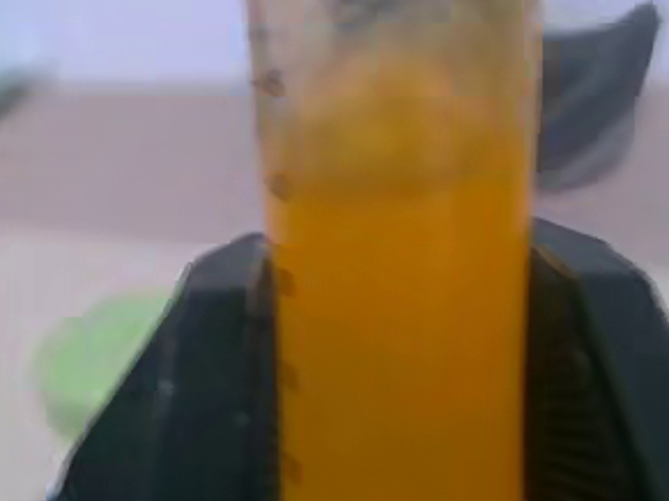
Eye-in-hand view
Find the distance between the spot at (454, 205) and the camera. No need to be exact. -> ~76 millimetres
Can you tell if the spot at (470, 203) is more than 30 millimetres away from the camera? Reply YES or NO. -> YES
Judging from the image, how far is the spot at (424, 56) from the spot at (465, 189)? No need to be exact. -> ~12 millimetres
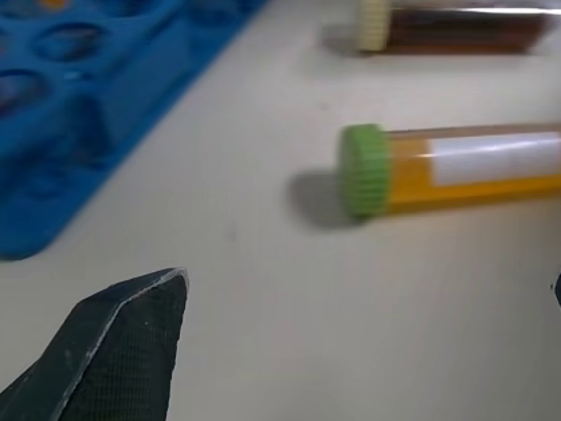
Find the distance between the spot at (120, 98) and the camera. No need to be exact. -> ~216 millimetres
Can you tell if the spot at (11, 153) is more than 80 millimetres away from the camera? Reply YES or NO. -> YES
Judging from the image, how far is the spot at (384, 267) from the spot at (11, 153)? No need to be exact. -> ~127 millimetres
